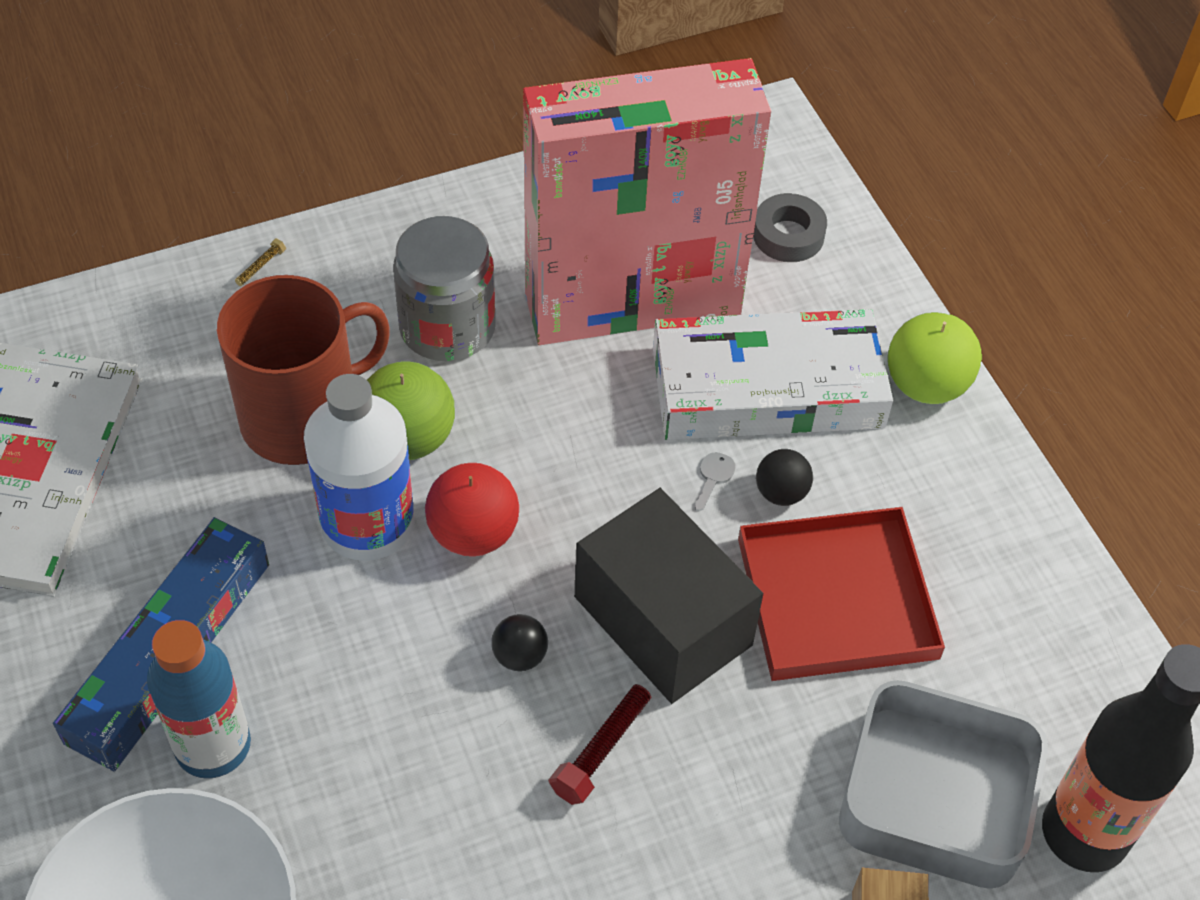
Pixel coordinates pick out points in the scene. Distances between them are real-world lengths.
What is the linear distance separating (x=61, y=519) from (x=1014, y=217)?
1.712m

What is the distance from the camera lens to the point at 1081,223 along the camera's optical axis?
8.561ft

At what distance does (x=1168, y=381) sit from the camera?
244.5 cm

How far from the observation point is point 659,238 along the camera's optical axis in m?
1.333

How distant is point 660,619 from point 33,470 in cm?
48.5

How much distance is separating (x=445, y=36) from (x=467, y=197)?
138.0 cm

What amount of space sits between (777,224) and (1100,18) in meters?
1.611

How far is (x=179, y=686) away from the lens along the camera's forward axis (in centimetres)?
109.8

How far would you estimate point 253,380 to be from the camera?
1.255 m

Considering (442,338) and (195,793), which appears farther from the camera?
(442,338)

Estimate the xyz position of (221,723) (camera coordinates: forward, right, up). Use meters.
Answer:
(1.139, -0.244, -0.176)

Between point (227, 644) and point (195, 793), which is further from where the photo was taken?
point (227, 644)

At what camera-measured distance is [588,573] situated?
122.8cm

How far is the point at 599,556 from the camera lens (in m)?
1.210

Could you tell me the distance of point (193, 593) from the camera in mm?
1232

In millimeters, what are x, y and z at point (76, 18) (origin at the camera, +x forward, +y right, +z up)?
(2799, -829, 683)

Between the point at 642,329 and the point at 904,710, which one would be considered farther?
the point at 642,329
